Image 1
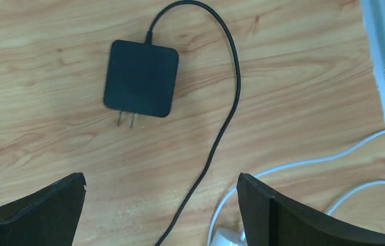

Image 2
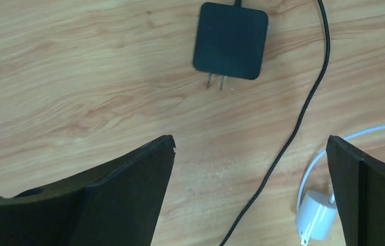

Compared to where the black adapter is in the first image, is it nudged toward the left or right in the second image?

Right.

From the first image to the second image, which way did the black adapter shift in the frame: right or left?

Right.

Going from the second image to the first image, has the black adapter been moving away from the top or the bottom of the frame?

The top.

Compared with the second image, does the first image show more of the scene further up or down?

Up.

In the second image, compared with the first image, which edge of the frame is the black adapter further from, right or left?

Left.

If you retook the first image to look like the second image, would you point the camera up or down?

Down.

